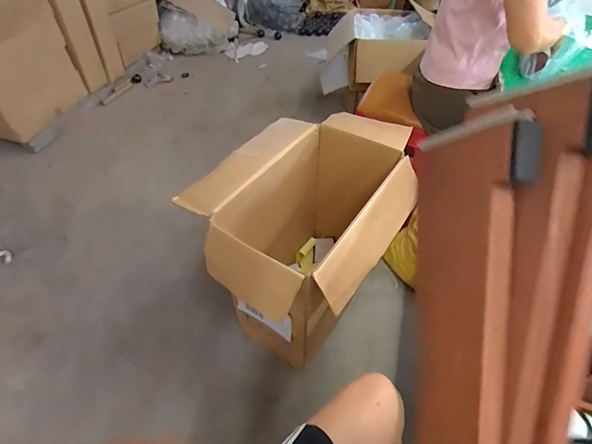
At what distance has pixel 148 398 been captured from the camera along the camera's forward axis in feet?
3.518

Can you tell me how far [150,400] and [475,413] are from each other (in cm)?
113.7

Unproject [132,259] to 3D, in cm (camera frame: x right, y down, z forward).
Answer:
(-73.9, 16.8, 156.6)

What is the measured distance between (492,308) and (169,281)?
1.180 m

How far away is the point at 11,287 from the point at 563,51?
77.20 inches

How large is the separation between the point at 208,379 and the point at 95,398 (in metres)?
0.339

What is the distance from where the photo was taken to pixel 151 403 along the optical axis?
107.0cm

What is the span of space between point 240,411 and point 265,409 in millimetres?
78

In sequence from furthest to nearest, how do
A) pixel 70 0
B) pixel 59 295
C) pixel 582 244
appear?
pixel 70 0 > pixel 59 295 > pixel 582 244

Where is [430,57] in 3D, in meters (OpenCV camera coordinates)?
(0.427, -0.523, 1.101)

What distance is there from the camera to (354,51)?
166.1cm

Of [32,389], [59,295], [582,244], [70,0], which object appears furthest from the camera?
[70,0]

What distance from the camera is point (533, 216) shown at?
0.589 feet

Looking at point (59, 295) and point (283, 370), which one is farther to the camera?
point (59, 295)

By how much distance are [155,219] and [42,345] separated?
0.714 metres

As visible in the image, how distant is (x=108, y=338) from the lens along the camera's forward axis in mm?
1091

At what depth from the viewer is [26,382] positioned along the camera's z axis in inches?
41.19

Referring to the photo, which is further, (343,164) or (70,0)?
(70,0)

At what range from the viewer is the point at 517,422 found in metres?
0.182

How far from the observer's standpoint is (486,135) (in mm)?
193

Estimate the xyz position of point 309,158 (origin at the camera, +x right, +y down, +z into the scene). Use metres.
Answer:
(0.039, -0.191, 1.045)

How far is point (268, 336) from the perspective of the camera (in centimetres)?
111.0

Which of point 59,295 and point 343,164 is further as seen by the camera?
point 59,295
